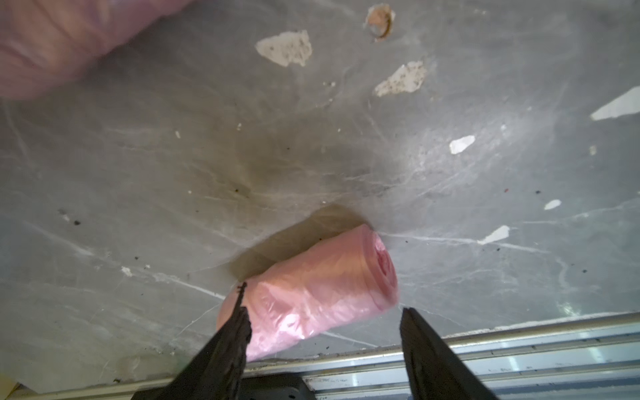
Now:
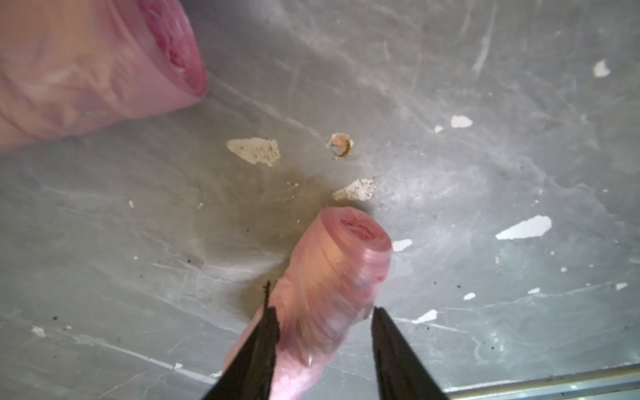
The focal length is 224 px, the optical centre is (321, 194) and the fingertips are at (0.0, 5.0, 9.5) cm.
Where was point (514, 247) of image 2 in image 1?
[618, 129]
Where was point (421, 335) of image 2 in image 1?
[489, 259]
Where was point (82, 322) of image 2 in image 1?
[157, 261]
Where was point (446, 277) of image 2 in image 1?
[521, 182]
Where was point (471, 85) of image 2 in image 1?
out of view
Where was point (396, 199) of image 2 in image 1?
[452, 83]
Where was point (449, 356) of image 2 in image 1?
[526, 284]
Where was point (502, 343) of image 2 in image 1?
[598, 264]
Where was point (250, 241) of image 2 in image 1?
[291, 160]
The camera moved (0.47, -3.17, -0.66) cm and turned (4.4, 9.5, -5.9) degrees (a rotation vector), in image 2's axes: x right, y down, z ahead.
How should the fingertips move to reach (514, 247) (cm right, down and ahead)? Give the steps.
Match in image 1: (618, 129)
Lens distortion: small, but non-square pixels can throw off triangulation
Depth by eye ≈ 11.8 cm
Right of the camera = (x - centre x) * depth / focal length = (514 - 321) * 11.8 / 224 = 10.2 cm
Down from the camera = (y - centre y) * depth / focal length = (247 - 194) * 11.8 / 224 = 2.8 cm
Offset = (right, down, depth) - fingertips = (10.2, 2.8, 11.8) - (0.0, 5.0, 9.5) = (10.2, -2.2, 2.3) cm
Between the fingers? no
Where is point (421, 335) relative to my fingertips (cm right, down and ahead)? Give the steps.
Match in image 1: (489, 259)
Lens distortion: small, but non-square pixels can throw off triangulation
Depth by eye ≈ 14.2 cm
Right of the camera ≈ 6.3 cm
Down from the camera ≈ 8.4 cm
Offset = (right, down, depth) - fingertips = (6.3, 8.4, 14.2) - (0.0, 5.0, 9.5) = (6.3, 3.4, 4.7) cm
Between the fingers? no
